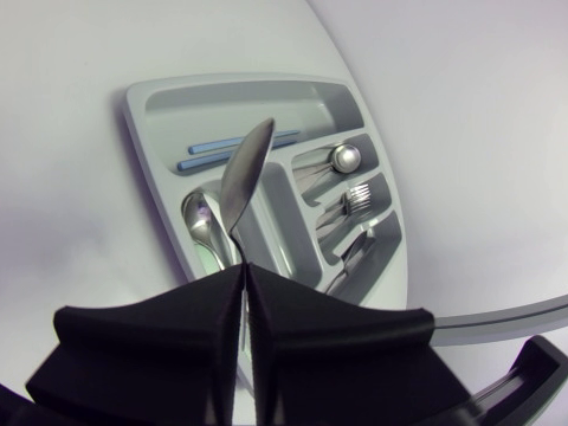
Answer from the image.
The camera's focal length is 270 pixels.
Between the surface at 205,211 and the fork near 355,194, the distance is 26.8 cm.
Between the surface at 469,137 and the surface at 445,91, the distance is 12.3 cm.
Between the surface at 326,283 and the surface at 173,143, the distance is 19.4 cm.
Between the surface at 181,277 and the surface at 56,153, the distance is 13.7 cm.
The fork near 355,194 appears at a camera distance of 40.9 cm.
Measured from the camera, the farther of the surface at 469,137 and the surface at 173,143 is the surface at 469,137.
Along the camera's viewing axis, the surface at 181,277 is 19.7 cm out.
